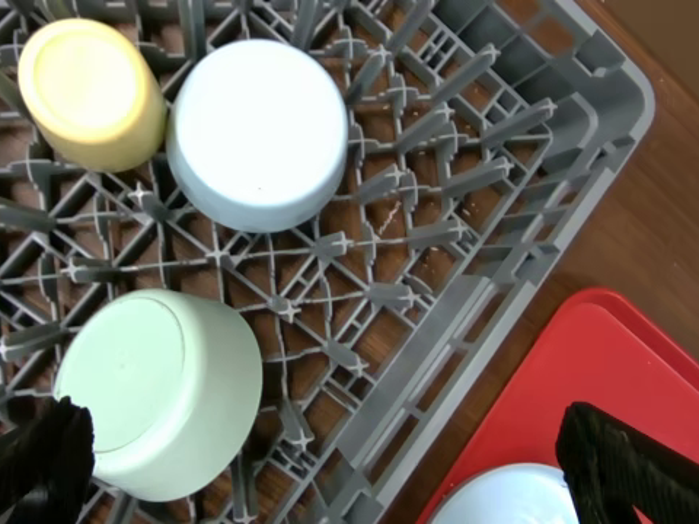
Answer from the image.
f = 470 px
Q: Guess how far the spot at pixel <676, 121> is from the lens. [cm] Digits only.
A: 45.7
Q: What's the camera's distance to the spot at pixel <105, 476>? [cm] Digits only.
A: 22.9
Q: camera to the spot at pixel <506, 101> distance pls
[cm] Digits only.
A: 39.6
